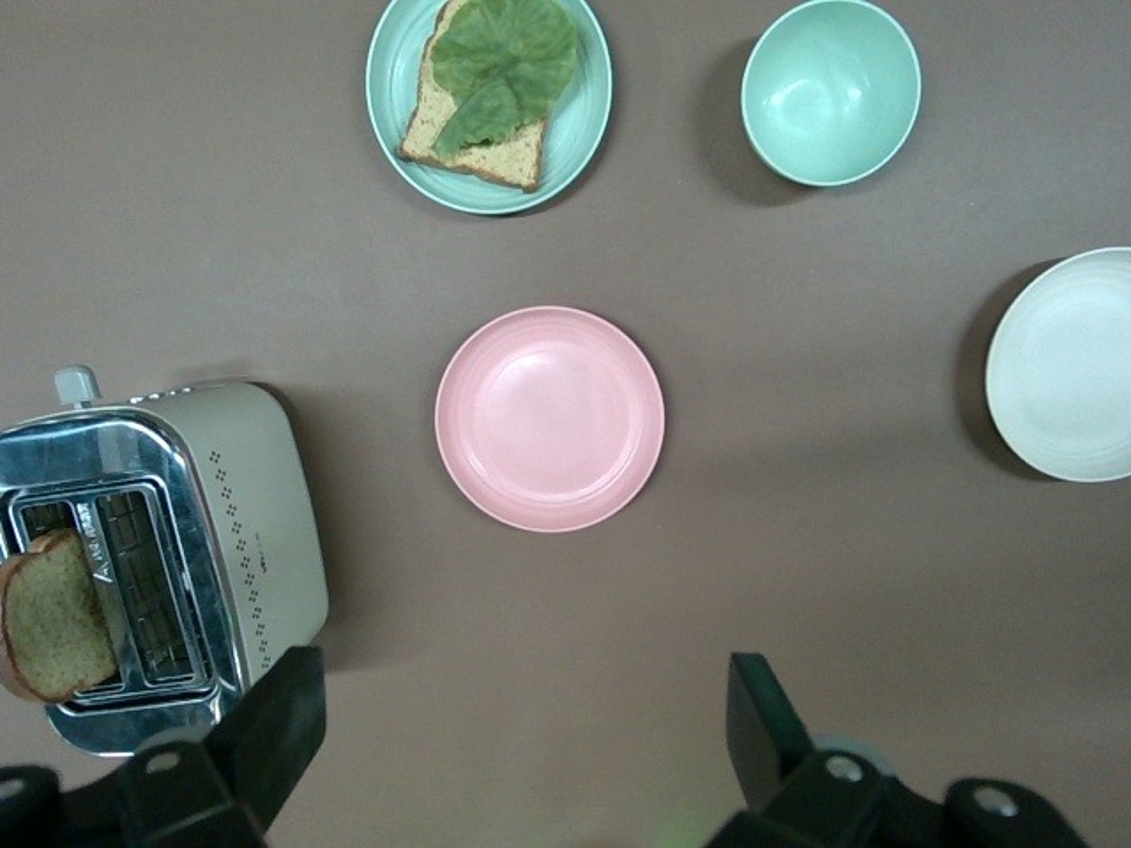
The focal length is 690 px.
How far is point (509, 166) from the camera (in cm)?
55.4
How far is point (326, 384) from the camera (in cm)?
61.3
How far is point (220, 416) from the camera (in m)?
0.510
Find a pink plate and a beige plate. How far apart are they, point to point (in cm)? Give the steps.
Pink plate: pixel (548, 419), depth ≈ 61.4 cm
Beige plate: pixel (1070, 361), depth ≈ 57.8 cm
Gap in the image plane ≈ 44.7 cm
Depth gap = 61.4 − 57.8 = 3.6 cm
Distance = √(gap in the image plane² + depth gap²) = √(44.7² + 3.6²) = 44.8 cm
